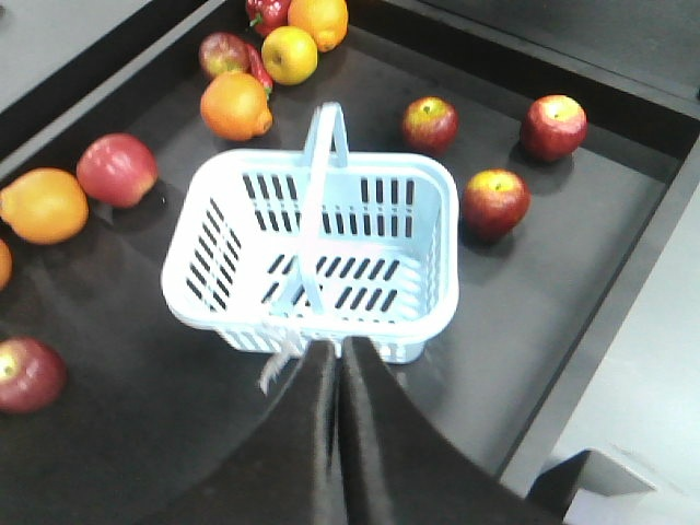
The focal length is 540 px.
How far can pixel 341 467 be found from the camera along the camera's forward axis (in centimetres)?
10.8

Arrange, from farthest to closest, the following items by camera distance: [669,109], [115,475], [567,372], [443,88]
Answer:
[443,88], [669,109], [115,475], [567,372]

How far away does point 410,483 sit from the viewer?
0.216ft

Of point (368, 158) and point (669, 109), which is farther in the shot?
point (669, 109)

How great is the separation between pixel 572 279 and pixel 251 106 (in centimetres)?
45.8

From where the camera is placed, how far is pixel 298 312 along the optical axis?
2.000ft

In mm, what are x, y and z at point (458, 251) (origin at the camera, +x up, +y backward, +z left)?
(-10, -657, -152)

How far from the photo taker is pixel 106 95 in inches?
30.36

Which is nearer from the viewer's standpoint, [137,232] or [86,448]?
[86,448]

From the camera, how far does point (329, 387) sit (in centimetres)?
9.4

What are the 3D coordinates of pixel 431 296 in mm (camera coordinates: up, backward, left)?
(-54, -541, -98)

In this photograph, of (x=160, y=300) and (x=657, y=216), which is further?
(x=160, y=300)

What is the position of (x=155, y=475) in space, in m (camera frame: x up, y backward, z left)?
(-0.235, -0.555, 0.179)

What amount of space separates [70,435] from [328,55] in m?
0.639

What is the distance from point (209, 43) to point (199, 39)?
0.049m

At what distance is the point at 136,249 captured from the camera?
2.312 ft

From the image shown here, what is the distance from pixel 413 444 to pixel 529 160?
2.299ft

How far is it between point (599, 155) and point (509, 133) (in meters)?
0.118

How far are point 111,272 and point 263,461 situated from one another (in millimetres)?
677

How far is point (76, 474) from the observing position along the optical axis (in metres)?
0.563

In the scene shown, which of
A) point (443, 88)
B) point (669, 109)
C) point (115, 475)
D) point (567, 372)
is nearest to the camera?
point (567, 372)

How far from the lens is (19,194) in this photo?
660 millimetres

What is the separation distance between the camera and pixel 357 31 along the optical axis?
0.880 meters
